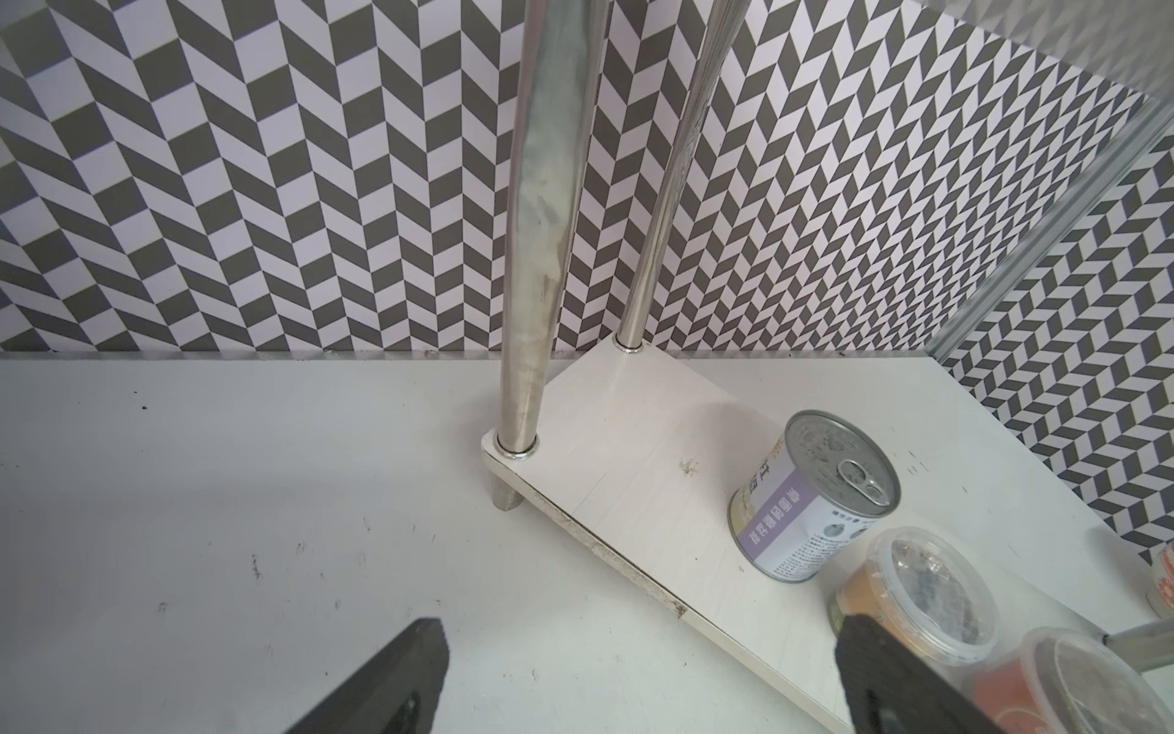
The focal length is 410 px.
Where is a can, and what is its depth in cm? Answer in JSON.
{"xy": [821, 490], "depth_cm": 23.9}
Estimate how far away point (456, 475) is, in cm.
33.1
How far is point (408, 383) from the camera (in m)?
0.373
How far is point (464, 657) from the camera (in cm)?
25.3
